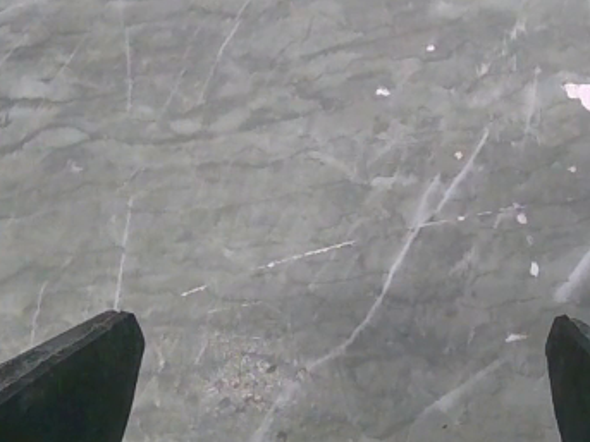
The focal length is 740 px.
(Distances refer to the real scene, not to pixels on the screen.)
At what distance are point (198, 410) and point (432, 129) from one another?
0.106 metres

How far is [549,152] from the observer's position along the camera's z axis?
0.705 ft

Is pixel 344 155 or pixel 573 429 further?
pixel 344 155

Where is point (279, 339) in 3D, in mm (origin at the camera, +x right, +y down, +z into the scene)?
(-4, 32, 202)

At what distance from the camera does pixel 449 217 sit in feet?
0.690

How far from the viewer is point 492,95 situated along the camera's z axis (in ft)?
0.747

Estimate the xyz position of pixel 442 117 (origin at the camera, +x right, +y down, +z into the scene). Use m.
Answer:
(0.046, -0.032, 0.226)

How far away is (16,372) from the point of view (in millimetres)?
110

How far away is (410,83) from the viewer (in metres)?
0.234

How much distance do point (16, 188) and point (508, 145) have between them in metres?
0.152

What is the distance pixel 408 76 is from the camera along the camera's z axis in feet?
0.774

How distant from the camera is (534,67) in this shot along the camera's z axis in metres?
0.230

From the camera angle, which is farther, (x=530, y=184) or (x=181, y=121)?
(x=181, y=121)

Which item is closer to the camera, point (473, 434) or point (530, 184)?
point (473, 434)

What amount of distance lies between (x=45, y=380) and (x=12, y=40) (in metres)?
0.188

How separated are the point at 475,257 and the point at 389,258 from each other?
0.079ft

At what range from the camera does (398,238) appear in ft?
0.689

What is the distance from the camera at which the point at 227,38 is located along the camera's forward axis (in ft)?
0.838

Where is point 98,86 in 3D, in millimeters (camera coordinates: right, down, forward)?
(-63, -44, 254)

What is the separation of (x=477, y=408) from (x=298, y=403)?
1.81 inches

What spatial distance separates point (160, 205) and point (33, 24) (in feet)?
0.304

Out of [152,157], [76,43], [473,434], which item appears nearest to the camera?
[473,434]

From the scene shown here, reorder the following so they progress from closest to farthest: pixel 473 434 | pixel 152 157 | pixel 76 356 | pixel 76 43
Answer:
pixel 76 356 < pixel 473 434 < pixel 152 157 < pixel 76 43
